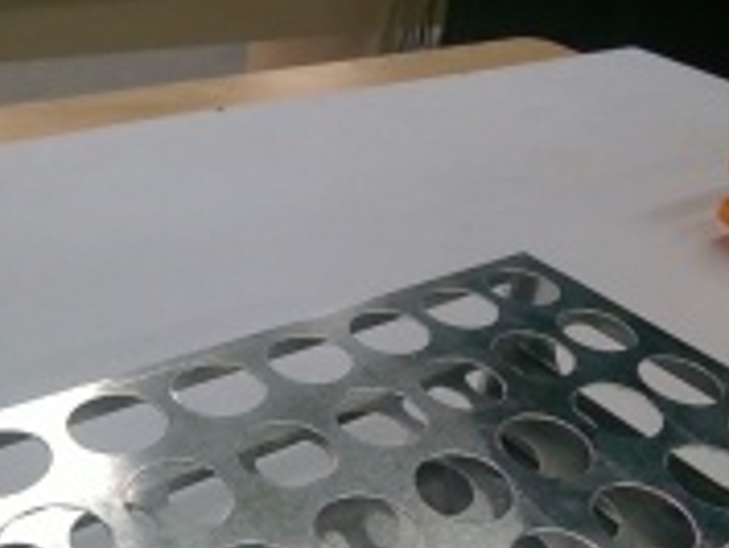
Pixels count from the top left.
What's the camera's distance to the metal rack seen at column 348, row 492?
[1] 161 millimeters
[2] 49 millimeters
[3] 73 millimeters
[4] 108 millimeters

1

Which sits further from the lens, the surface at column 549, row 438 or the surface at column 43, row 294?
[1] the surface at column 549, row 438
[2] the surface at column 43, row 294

2

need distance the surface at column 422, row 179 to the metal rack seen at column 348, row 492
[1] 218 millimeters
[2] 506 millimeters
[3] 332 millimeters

3

